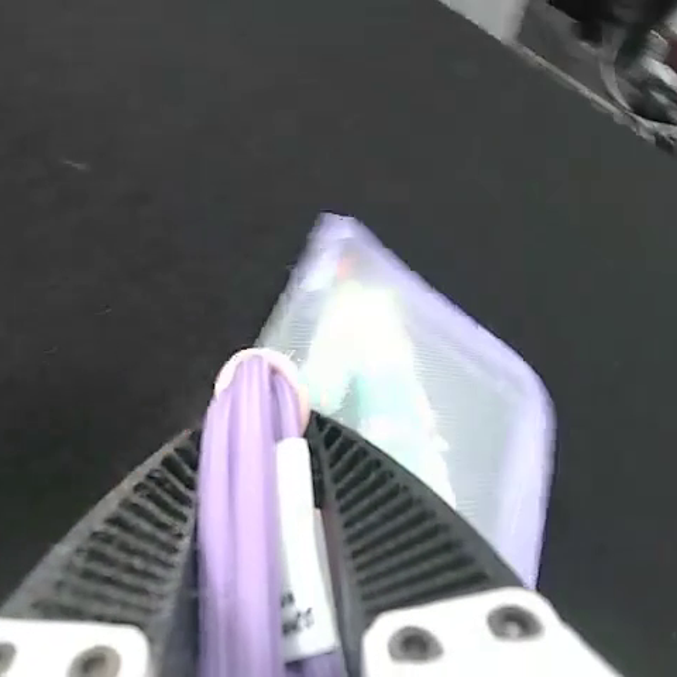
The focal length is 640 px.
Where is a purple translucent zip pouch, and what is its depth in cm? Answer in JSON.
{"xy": [487, 464], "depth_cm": 27.6}
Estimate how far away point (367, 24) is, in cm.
35.4
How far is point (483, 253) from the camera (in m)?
0.318
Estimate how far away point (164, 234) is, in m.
0.283
